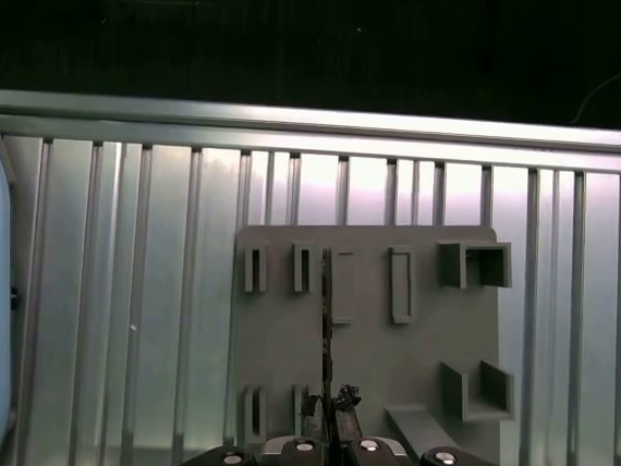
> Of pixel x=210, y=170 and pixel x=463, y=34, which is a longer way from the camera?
pixel x=463, y=34
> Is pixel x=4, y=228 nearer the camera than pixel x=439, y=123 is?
yes
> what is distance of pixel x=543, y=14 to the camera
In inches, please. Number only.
48.5
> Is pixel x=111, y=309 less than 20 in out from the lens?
yes
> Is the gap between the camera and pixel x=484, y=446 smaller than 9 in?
no
